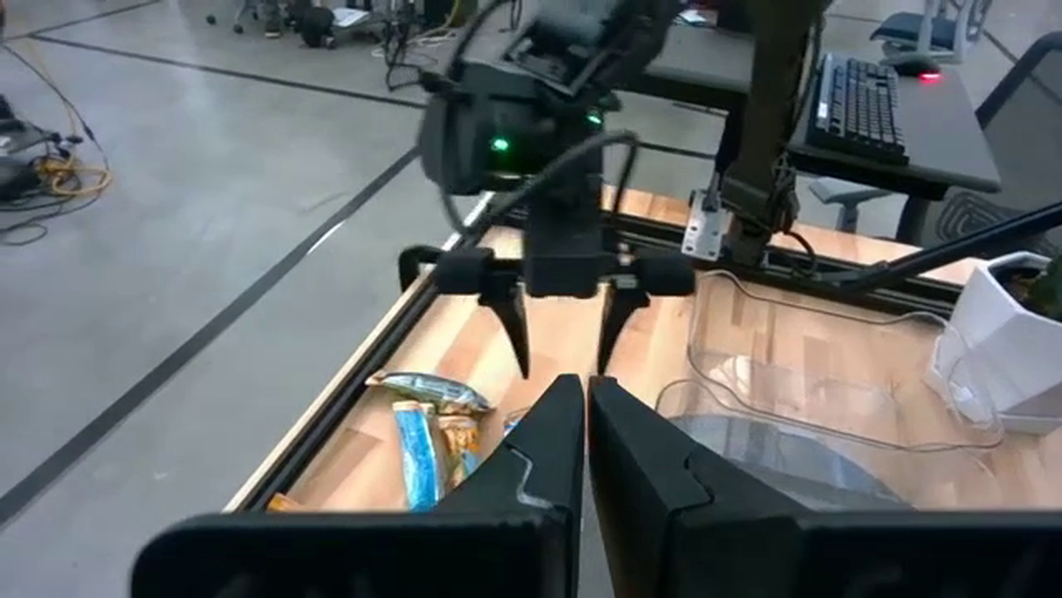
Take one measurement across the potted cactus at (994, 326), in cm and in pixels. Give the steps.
Physical size ≈ 15.2 cm
Endpoints: (994, 259), (994, 407)
Size in pixels = 407 - 259 = 148 px
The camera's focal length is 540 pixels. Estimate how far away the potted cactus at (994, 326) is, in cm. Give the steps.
Depth = focal length · physical size / size in pixels = 540 · 15.2 / 148 = 55.5 cm
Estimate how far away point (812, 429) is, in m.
0.551
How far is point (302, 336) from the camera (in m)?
1.786
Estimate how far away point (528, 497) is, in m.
0.060
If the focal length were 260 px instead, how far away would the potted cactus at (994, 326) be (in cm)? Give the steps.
Depth = focal length · physical size / size in pixels = 260 · 15.2 / 148 = 26.7 cm
